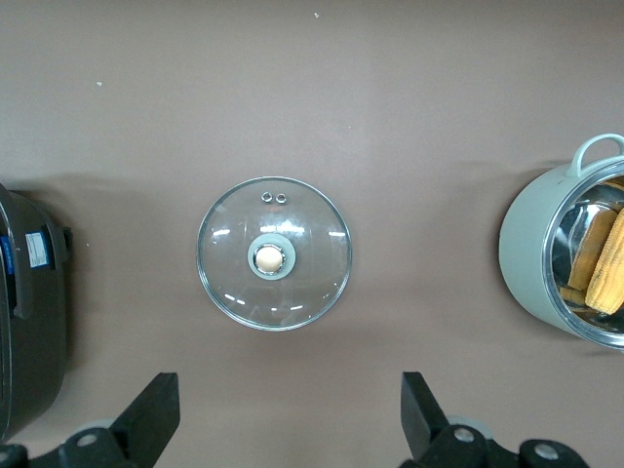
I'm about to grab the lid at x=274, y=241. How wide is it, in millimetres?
235mm
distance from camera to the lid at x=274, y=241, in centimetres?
55.2cm
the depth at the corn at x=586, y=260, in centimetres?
51.2cm
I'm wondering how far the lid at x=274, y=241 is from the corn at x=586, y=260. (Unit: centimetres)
43.3cm
